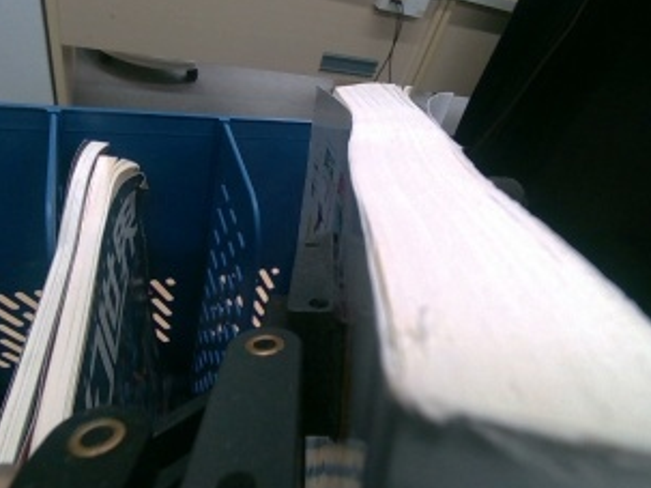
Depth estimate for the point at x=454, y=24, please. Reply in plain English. Somewhere near 1.64 m.
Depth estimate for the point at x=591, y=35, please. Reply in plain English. Somewhere near 1.42 m.
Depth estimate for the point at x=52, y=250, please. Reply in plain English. Somewhere near 0.18 m.
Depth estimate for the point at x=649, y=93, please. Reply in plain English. Somewhere near 1.36 m.
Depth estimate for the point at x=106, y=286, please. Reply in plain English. Somewhere near 0.20 m.
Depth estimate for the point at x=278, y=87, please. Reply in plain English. Somewhere near 2.17 m.
